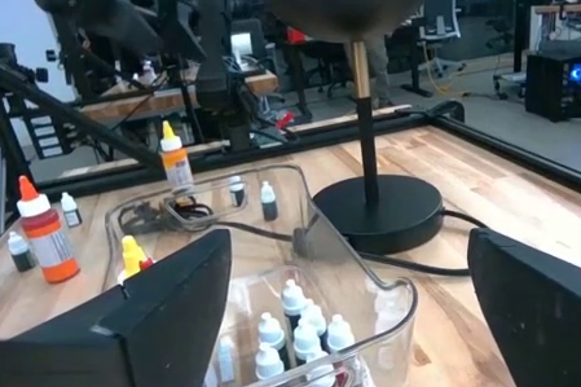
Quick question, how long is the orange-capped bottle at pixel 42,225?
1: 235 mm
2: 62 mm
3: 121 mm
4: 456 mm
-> 3
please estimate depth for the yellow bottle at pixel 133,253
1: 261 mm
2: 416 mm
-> 1
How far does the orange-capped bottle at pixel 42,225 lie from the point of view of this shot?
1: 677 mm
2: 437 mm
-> 2
